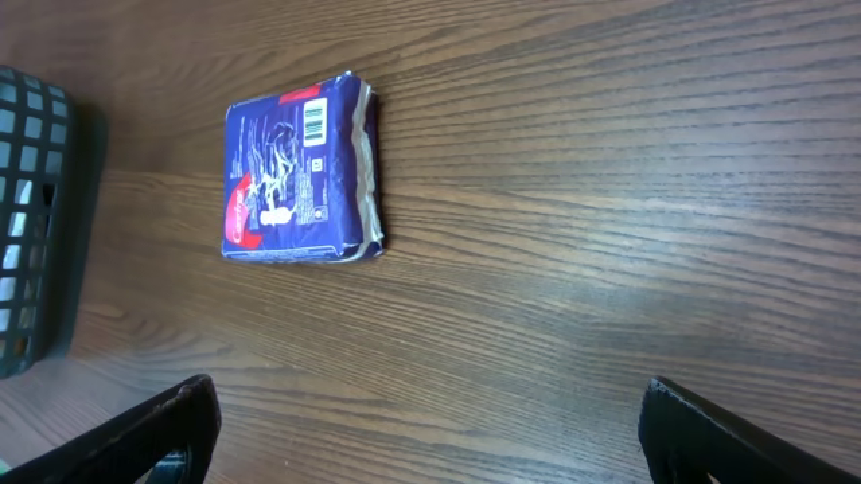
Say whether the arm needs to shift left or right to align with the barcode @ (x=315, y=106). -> Left, I think.
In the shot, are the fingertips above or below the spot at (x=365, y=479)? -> The fingertips appear above the spot at (x=365, y=479) in the shot.
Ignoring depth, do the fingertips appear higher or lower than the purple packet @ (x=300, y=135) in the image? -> The fingertips are lower in the image.
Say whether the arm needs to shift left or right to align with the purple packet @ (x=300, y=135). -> Left, I think.
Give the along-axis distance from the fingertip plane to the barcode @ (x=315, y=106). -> Close to 243mm.
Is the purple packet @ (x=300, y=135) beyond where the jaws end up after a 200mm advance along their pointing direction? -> yes
